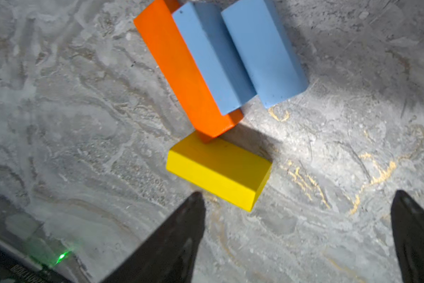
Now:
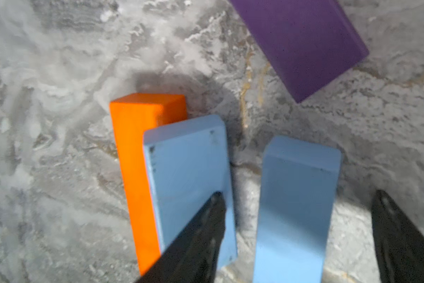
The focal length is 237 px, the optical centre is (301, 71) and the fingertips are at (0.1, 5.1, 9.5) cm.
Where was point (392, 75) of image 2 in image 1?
out of view
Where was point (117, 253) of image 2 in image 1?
[95, 134]
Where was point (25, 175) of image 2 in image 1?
[31, 86]
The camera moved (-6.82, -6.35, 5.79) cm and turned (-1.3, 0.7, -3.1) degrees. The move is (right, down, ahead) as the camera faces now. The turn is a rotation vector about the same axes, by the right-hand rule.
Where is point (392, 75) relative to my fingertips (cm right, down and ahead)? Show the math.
Same point in image 1: out of view, so can't triangulate
Estimated depth: about 8.5 cm
Right of the camera = (x - centre x) * depth / focal length = (392 - 301) * 8.5 / 237 = 3.3 cm
Down from the camera = (y - centre y) * depth / focal length = (75 - 71) * 8.5 / 237 = 0.1 cm
From the fingertips = (right, down, depth) - fingertips = (3.3, 0.1, 8.5) - (0.1, 5.1, 9.5) = (3.2, -5.0, -1.0) cm
Between the fingers? no
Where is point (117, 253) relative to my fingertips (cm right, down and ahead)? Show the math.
Same point in image 1: (95, 134)
Lens distortion: small
With the camera's turn undone = (95, 134) rotated by (1.3, -0.7, 3.1) degrees = (88, 118)
Parallax in y = 118 - 253 = -135 px
Pixels from centre = 118 - 71 = 47 px
Depth = (focal length * move down - pixels from centre * move ahead) / parallax = (237 * (-6.35) - 47 * 5.79) / (-135) = (-1504.95 - 272.13) / (-135) = -1777.08 / (-135) = 13.2 cm
Right of the camera: about -10.3 cm
Down from the camera: about 9.5 cm
From the fingertips = (right, down, depth) - fingertips = (-10.3, 9.5, 13.2) - (0.1, 5.1, 9.5) = (-10.4, 4.4, 3.7) cm
Between the fingers? no
